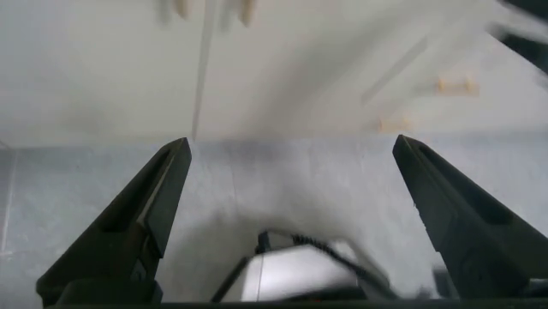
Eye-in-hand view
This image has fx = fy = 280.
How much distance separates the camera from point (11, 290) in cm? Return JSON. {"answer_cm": 62.0}
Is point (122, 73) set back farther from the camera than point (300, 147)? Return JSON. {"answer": false}
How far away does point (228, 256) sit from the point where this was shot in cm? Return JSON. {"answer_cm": 79.5}
